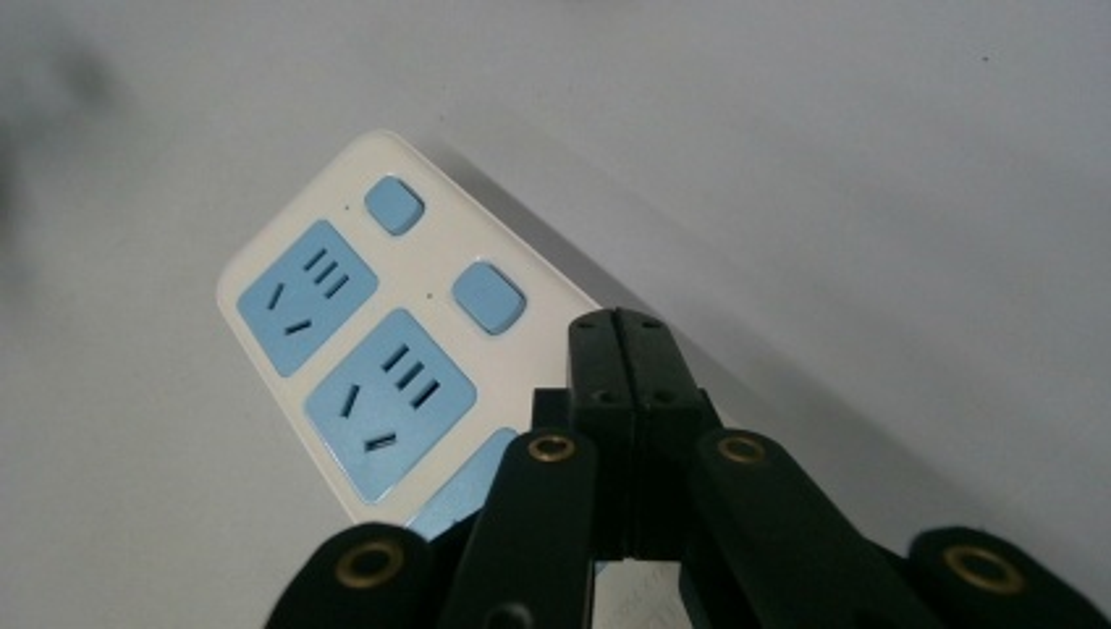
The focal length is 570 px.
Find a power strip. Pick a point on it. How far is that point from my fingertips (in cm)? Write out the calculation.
Where the fingertips would meet: at (599, 347), depth ≈ 11.2 cm
Power strip: at (399, 313), depth ≈ 13.6 cm
Ahead = object depth - fingertip depth = 13.6 - 11.2 = 2.4 cm
Right of the fingertips ≈ -4.6 cm
Down from the fingertips ≈ -0.7 cm
Straight-line distance = √(ahead² + right² + down²) = √(2.4² + (-4.6)² + (-0.7)²) = 5.2 cm
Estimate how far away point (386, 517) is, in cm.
11.9
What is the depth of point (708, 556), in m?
0.063
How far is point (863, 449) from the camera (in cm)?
12.1
